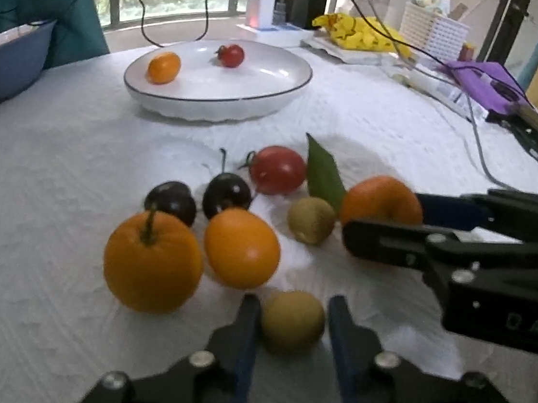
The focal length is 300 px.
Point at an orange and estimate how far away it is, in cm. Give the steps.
Position in the image: (241, 244)
Edge pixels: (218, 213), (264, 283)
Apparent size = √((264 - 218)² + (283 - 213)²) = 84 px
Actual size ≈ 3.6 cm
Distance from the camera = focal length · actual size / apparent size = 300 · 3.6 / 84 = 12.9 cm
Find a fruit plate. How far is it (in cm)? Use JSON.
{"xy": [257, 86], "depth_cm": 26.4}
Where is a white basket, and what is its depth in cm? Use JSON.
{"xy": [442, 36], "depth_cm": 38.4}
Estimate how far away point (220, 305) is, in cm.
12.7
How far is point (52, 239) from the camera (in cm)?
12.7
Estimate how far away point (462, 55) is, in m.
0.429
